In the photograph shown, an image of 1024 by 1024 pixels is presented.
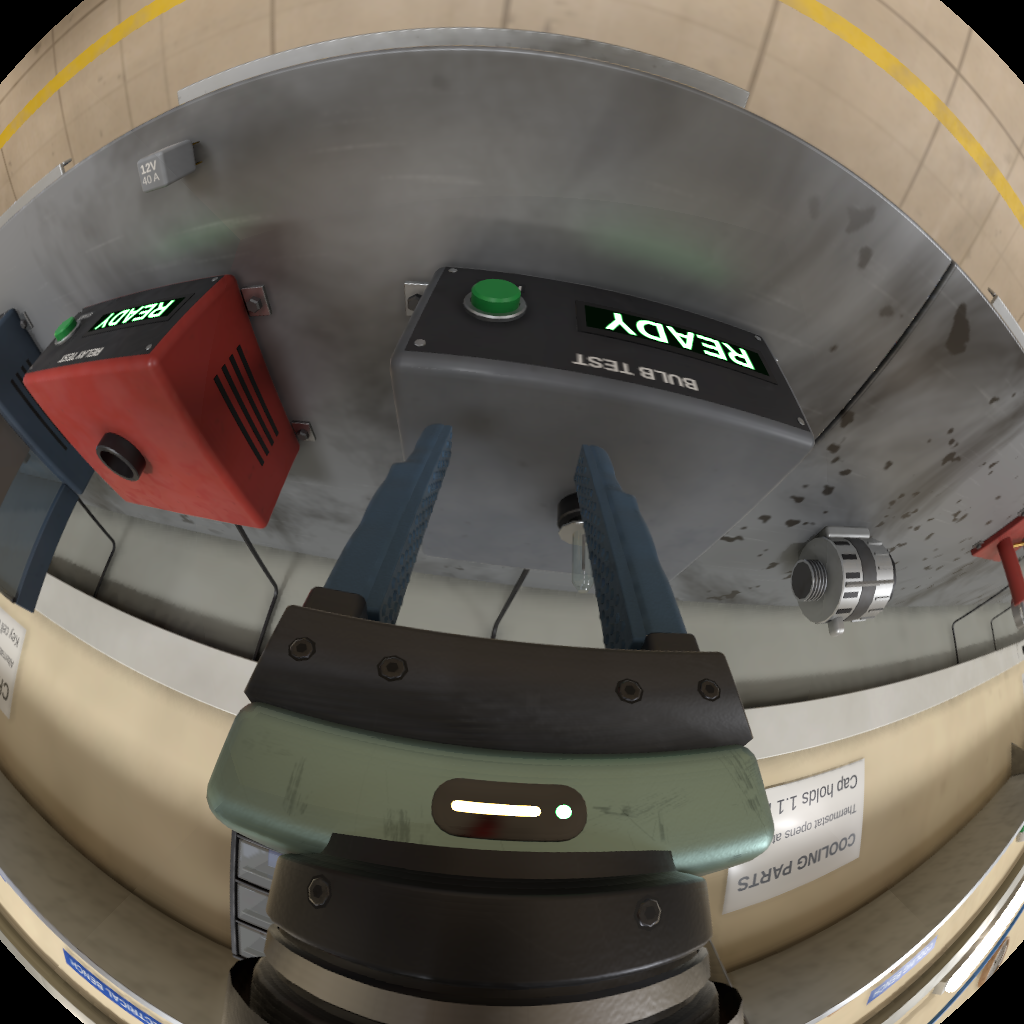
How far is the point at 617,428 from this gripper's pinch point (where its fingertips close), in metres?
0.062

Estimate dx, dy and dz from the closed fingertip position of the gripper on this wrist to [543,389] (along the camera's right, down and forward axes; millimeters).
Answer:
(13, -31, 12)

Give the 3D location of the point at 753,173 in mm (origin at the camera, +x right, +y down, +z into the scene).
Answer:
(138, -194, 142)

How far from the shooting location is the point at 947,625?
75.3 centimetres

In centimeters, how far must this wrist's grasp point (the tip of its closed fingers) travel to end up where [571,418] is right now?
4.4

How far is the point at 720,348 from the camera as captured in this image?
0.681 feet

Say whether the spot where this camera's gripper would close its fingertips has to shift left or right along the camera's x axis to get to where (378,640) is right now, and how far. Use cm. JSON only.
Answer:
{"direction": "left", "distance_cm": 2.2}

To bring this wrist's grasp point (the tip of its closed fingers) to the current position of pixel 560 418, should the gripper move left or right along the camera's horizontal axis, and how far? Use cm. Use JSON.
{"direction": "right", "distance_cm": 2.3}

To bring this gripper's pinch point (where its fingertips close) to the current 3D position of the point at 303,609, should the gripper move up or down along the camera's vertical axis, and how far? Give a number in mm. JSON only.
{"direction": "down", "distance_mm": 42}

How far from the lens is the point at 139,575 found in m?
0.600

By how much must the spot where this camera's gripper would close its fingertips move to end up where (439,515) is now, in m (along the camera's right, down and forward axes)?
(-0.053, 0.028, 0.120)

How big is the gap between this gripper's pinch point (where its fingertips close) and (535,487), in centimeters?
8.2

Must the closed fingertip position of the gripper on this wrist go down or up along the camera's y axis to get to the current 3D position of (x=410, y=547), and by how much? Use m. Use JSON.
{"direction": "down", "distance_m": 0.034}

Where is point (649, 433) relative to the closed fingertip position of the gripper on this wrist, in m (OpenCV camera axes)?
(0.069, -0.015, 0.029)

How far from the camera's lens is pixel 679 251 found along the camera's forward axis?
200 mm

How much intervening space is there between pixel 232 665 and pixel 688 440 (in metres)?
0.706

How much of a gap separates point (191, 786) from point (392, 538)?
0.792m

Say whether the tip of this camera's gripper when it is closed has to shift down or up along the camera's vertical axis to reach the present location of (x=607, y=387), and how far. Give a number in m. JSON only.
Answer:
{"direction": "up", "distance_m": 0.033}

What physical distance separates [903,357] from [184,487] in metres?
0.655

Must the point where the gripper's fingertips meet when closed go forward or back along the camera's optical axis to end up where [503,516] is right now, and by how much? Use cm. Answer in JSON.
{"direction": "forward", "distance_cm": 11.3}
